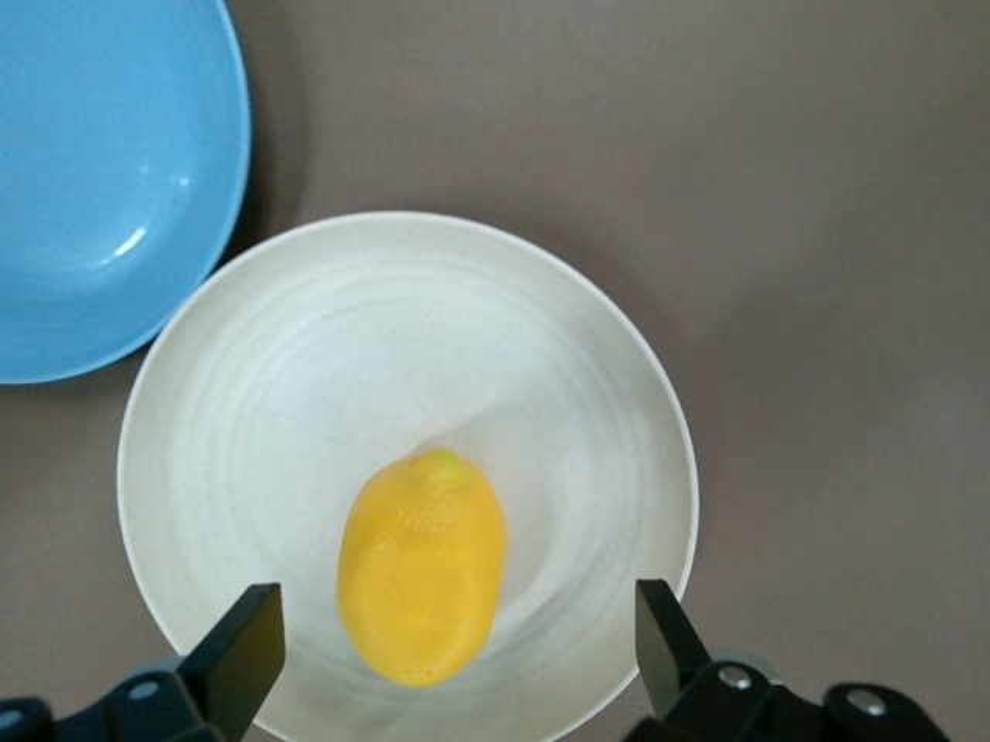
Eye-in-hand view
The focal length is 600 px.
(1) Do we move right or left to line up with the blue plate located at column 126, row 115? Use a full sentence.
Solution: To grasp the blue plate located at column 126, row 115, the jaws have to slide left.
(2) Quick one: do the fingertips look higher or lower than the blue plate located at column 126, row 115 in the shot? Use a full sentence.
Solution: In the shot, the fingertips appear lower than the blue plate located at column 126, row 115.
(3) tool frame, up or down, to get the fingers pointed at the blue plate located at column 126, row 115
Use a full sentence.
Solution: In gripper coordinates, pointing straight at the blue plate located at column 126, row 115 requires the gripper to move up.
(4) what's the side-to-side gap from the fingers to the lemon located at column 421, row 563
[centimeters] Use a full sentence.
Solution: The off-center distance of the lemon located at column 421, row 563 from the gripper centerline is 1.4 cm to the left.
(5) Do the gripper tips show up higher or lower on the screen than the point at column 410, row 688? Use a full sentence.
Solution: The gripper tips are higher in the picture.
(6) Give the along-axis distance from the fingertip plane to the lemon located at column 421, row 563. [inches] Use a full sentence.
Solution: Moving straight along its axis, the tool tip reaches the level of the lemon located at column 421, row 563 after 1.0 in.
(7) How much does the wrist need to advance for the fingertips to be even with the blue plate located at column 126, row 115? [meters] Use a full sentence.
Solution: In the gripper's forward direction, the gap from the tips to the blue plate located at column 126, row 115 measures 0.081 m.
